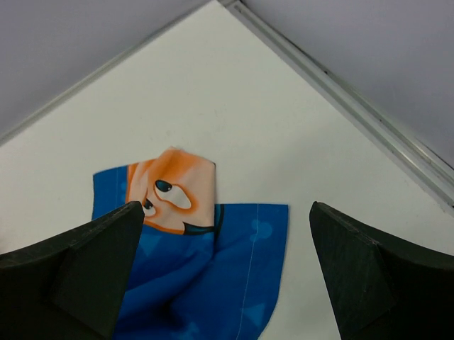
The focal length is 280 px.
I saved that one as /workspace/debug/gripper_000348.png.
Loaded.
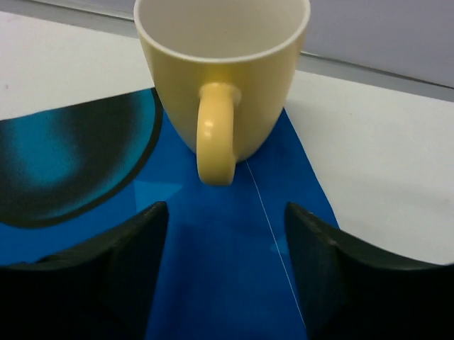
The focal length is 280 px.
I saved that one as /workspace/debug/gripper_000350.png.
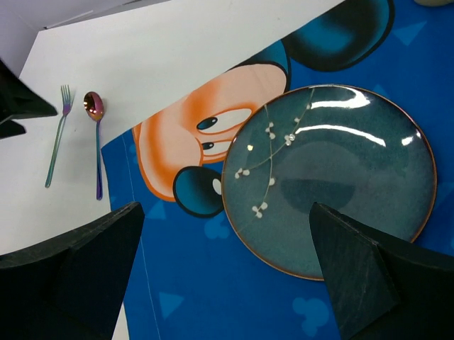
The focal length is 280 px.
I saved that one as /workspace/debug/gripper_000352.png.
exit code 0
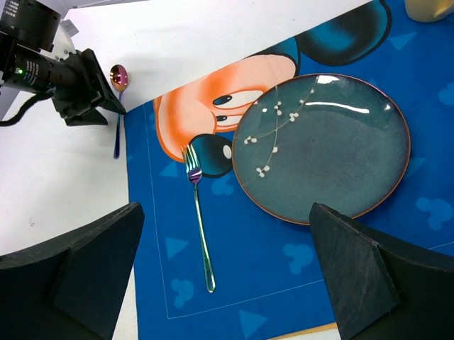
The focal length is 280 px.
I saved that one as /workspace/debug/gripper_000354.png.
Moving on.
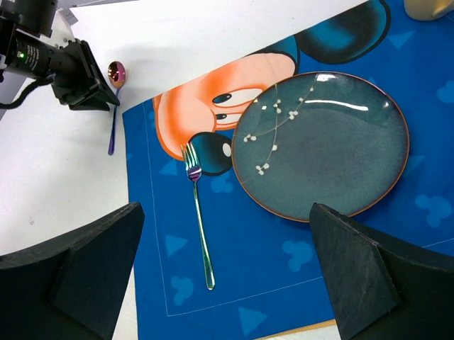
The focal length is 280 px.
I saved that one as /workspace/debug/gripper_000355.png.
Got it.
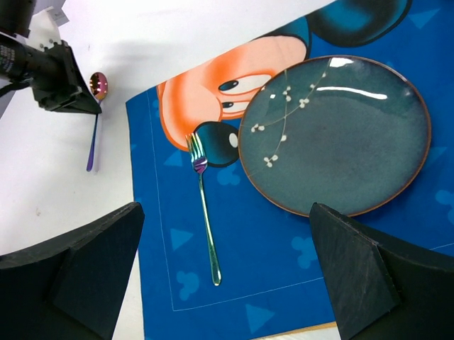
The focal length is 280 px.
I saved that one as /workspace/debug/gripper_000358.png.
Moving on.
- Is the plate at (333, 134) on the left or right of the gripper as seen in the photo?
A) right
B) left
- A)
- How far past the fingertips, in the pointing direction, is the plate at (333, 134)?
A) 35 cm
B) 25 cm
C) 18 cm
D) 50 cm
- C)
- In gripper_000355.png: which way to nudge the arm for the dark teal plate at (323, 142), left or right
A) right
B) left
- A)
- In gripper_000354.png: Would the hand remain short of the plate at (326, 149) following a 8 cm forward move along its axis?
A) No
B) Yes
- B)
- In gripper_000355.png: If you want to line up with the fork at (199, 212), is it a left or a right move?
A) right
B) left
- B)
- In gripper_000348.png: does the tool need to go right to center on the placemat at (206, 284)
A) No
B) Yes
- A)
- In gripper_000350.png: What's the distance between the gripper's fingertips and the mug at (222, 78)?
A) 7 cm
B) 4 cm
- A)
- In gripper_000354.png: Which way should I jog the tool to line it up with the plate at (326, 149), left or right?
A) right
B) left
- A)
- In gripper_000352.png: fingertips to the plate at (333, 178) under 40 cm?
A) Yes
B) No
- A)
